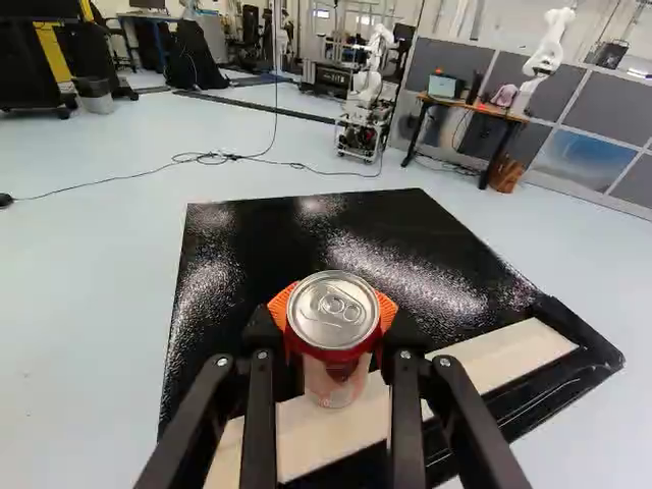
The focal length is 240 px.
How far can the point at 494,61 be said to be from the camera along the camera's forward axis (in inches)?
96.36

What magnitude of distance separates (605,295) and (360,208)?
214.4 cm

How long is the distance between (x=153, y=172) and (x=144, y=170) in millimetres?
87

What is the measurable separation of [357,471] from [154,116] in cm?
432.1

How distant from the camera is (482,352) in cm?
26.5

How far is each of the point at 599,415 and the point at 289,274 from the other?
5.070 ft

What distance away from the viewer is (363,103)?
8.353 feet

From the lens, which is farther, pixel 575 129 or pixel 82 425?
pixel 575 129

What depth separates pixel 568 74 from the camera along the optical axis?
2.330 m

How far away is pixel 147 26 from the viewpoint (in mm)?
4771

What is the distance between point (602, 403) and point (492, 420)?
63.50 inches

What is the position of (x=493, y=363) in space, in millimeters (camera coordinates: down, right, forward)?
(111, 166, 258)

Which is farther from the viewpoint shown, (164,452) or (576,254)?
(576,254)

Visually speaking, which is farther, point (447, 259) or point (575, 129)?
point (575, 129)

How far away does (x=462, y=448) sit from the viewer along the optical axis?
95 mm

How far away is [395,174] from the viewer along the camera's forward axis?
270.9 cm

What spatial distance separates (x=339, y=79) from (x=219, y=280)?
6.084 m

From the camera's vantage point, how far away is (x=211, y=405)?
4.01 inches

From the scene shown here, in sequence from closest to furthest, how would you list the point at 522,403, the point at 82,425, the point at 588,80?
the point at 522,403 → the point at 82,425 → the point at 588,80

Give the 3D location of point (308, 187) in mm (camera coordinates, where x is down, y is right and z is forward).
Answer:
(-633, -260, 2219)

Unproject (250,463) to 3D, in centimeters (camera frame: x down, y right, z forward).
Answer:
(6.9, -2.9, 8.2)

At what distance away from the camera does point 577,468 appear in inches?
34.29

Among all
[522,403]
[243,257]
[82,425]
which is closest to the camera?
[522,403]
